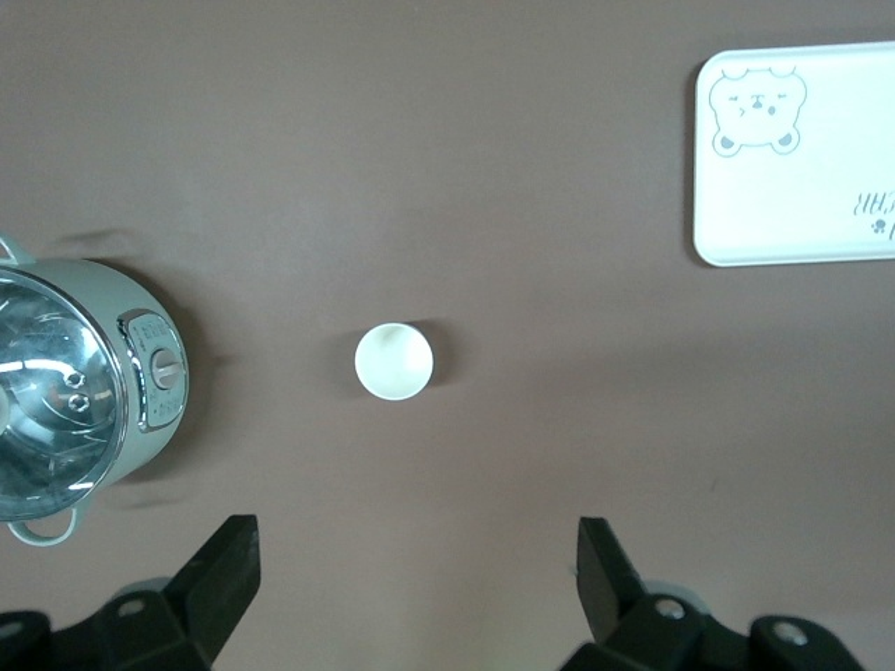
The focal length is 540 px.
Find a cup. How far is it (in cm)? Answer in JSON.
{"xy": [393, 357], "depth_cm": 54.4}
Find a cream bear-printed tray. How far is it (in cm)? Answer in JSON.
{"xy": [793, 160], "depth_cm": 57.9}
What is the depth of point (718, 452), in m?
0.632
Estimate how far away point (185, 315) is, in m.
0.613
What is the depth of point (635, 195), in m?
0.589
